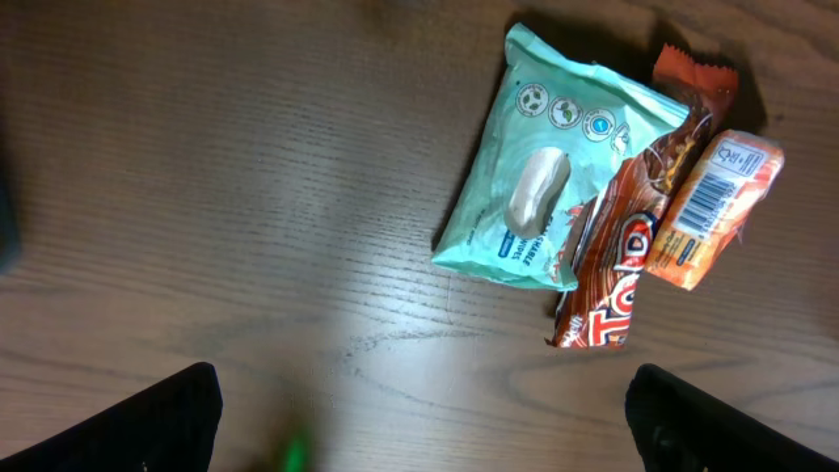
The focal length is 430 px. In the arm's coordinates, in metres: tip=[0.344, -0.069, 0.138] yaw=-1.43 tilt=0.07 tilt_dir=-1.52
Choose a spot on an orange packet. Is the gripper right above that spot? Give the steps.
Orange packet: pixel (726, 185)
Where the gripper would land: (403, 176)
Gap right in the picture ~ 0.153 m
Gap up in the picture ~ 0.007 m, after correcting for the viewing angle (in raw pixels, the point is below the landing spot)
Picture right, in the arm's axes = (cos(yaw), sin(yaw)) = (cos(-1.43), sin(-1.43)) = (0.140, -0.990)
Picture up, in the arm's axes = (-sin(yaw), cos(yaw)) = (0.990, 0.140)
Move = gap right * picture right + gap up * picture up = 0.153 * (0.140, -0.990) + 0.007 * (0.990, 0.140) = (0.028, -0.150) m
Goal = tip + move = (0.344, -0.069) + (0.028, -0.150) = (0.372, -0.219) m
Distance to move = sqrt(0.028**2 + (-0.150)**2) = 0.153 m
Lined up (within 0.02 m)? 0.153 >= 0.02, so no
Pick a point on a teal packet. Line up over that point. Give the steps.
Teal packet: pixel (574, 119)
Where the gripper would land: (403, 176)
Gap right in the picture ~ 0.072 m
Gap up in the picture ~ 0.037 m
Picture right, in the arm's axes = (cos(yaw), sin(yaw)) = (cos(-1.43), sin(-1.43)) = (0.140, -0.990)
Picture up, in the arm's axes = (-sin(yaw), cos(yaw)) = (0.990, 0.140)
Move = gap right * picture right + gap up * picture up = 0.072 * (0.140, -0.990) + 0.037 * (0.990, 0.140) = (0.047, -0.066) m
Goal = tip + move = (0.344, -0.069) + (0.047, -0.066) = (0.391, -0.135) m
Distance to move = sqrt(0.047**2 + (-0.066)**2) = 0.081 m
Lined up already (within 0.02 m)? 0.081 >= 0.02, so no
